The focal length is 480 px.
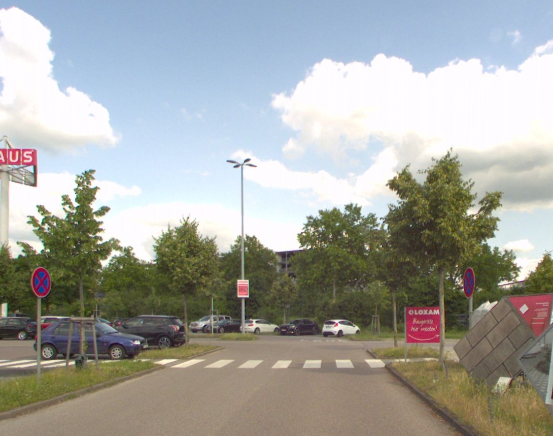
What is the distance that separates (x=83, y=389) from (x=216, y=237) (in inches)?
477

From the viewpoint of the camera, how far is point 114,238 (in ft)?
42.0

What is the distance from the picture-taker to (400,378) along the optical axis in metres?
10.4

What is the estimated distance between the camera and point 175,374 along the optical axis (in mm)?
12150

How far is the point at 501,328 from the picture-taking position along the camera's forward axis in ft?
23.8

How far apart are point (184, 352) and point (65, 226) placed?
26.9 feet

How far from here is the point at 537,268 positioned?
3148 cm

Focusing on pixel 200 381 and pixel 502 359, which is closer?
pixel 502 359

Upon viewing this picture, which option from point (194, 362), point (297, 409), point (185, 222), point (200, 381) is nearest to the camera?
point (297, 409)

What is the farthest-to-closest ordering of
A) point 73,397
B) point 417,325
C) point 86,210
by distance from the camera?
1. point 417,325
2. point 86,210
3. point 73,397

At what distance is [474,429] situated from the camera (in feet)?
17.1

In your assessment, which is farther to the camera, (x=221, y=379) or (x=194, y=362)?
(x=194, y=362)

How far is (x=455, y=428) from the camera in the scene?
18.9 feet

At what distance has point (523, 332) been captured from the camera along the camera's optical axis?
6.91m

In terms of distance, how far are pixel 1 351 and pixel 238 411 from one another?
18.6 meters

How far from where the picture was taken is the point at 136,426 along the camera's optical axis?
635cm

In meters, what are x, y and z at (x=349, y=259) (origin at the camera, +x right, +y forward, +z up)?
(8.75, 56.51, -4.86)

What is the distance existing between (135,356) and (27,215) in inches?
276

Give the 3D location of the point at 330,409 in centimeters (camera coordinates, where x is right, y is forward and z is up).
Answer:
(87, 721, -300)

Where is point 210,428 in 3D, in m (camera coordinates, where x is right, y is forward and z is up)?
(-0.91, 6.24, -2.83)

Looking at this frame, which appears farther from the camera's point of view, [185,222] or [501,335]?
[185,222]

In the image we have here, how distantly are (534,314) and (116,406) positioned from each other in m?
7.00

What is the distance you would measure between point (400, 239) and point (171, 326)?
13968mm
